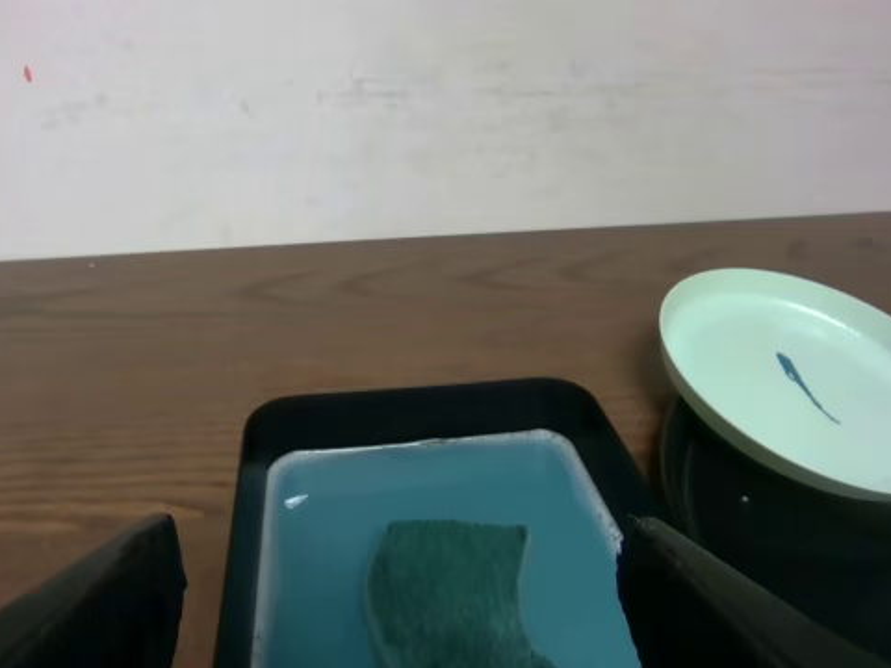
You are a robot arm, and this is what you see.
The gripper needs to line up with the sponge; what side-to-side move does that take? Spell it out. Right by two centimetres.
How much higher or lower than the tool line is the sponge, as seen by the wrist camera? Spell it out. Down by thirteen centimetres.
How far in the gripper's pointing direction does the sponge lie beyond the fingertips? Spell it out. Ten centimetres.
